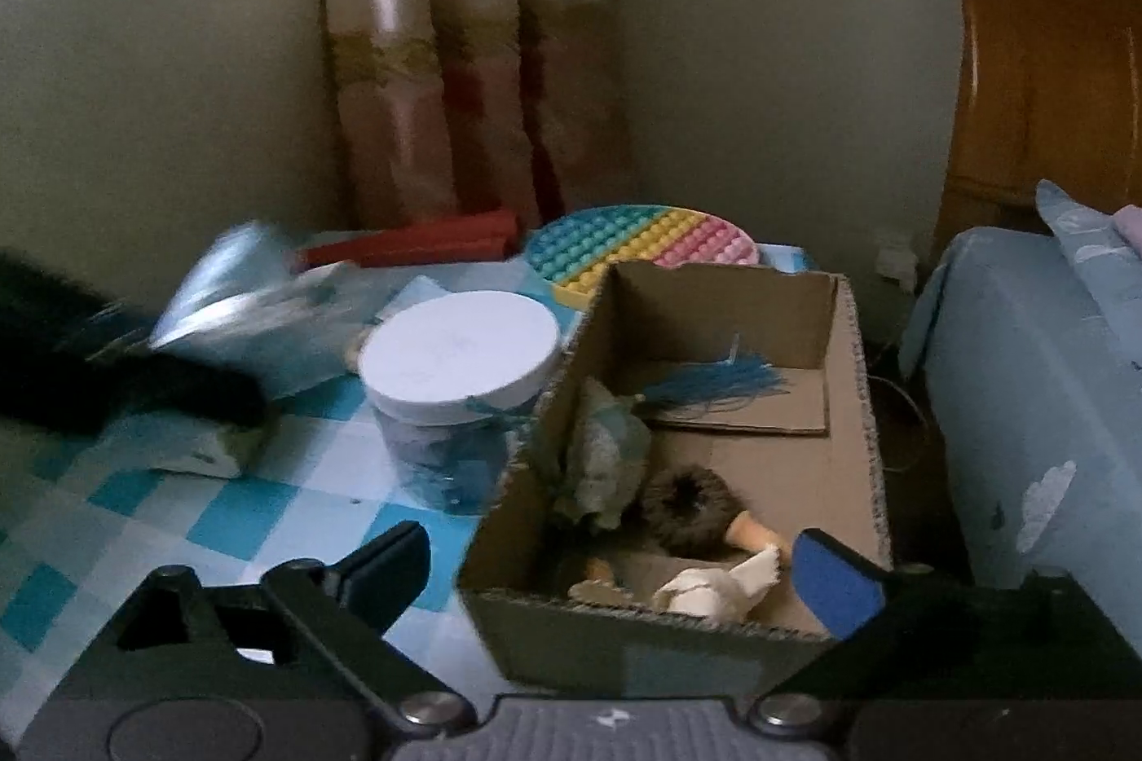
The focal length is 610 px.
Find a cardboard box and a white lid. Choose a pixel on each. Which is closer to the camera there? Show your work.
Cardboard box: at (799, 452), depth ≈ 30.0 cm
White lid: at (487, 345), depth ≈ 27.0 cm
Depths: 27.0 < 30.0
Closer to the camera: white lid
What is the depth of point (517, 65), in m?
0.64
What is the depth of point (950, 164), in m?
0.90
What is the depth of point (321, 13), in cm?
57.0
